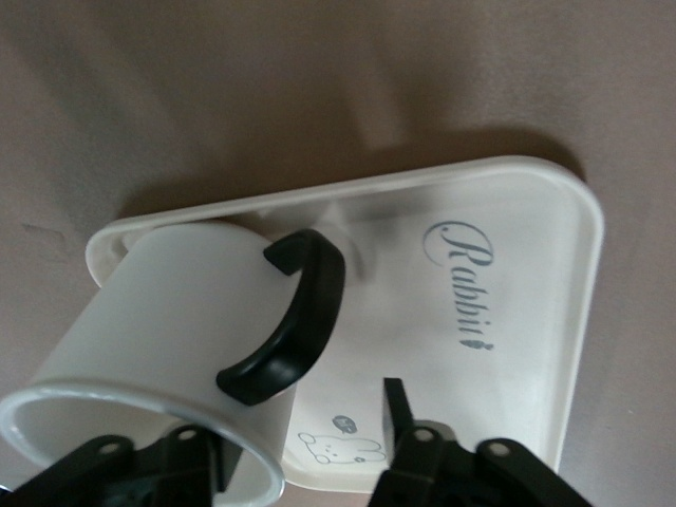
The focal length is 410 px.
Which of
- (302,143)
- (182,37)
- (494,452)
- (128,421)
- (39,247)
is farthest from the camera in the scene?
(39,247)

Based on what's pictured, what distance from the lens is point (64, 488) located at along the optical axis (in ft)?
0.300

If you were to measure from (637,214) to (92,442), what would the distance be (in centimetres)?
19.4

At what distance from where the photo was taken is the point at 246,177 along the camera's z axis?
6.44 inches

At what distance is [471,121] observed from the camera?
0.137 metres

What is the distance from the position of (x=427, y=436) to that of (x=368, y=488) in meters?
0.290

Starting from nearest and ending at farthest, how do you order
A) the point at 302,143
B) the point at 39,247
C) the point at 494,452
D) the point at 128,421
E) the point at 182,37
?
1. the point at 494,452
2. the point at 182,37
3. the point at 302,143
4. the point at 128,421
5. the point at 39,247

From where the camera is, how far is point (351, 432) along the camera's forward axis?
0.302 metres

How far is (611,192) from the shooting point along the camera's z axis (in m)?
0.148

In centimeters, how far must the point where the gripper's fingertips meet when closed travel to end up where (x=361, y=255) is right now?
6.8

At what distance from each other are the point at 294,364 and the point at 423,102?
0.093 m

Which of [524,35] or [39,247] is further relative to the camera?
[39,247]

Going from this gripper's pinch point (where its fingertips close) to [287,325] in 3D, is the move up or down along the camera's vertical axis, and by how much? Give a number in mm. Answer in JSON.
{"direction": "up", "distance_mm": 43}

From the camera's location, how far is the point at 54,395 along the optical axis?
0.112m

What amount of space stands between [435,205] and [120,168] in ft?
0.422

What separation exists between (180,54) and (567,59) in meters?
0.121

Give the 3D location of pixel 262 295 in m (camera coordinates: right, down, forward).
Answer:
(-0.028, 0.013, 0.146)

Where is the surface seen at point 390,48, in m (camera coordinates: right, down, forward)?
(0.015, -0.064, 0.125)

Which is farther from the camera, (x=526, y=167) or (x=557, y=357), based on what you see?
(x=557, y=357)

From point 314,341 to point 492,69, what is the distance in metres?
0.098

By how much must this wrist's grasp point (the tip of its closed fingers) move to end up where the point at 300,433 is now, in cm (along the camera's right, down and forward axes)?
(-2.1, 7.3, 15.1)

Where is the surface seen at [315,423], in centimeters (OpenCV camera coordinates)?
(-1.9, 12.1, 29.9)

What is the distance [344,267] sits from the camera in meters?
0.134

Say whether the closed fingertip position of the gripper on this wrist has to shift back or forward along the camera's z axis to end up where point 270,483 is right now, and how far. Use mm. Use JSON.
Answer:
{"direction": "back", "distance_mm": 24}

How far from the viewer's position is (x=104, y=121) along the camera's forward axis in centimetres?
15.4

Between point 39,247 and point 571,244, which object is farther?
point 39,247

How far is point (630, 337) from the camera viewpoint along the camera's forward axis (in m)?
0.198
